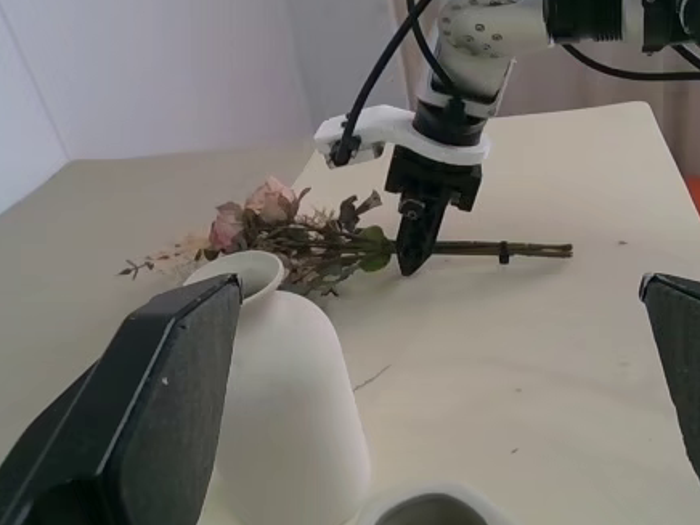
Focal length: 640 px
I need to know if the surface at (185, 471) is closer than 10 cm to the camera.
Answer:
yes
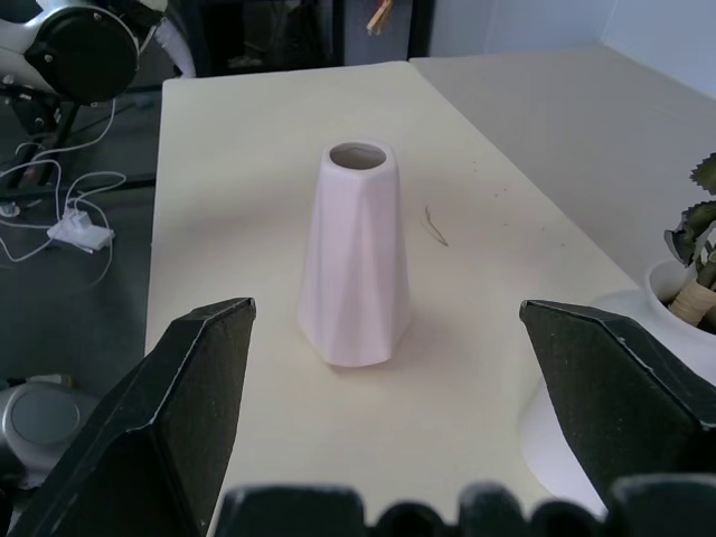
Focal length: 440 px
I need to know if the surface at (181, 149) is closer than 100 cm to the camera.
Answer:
yes
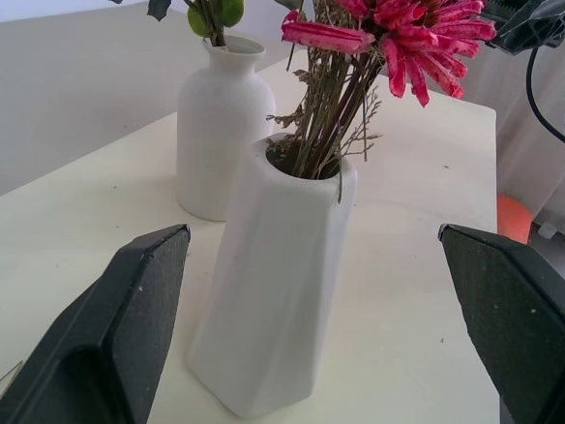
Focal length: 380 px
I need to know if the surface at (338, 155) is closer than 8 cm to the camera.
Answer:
no
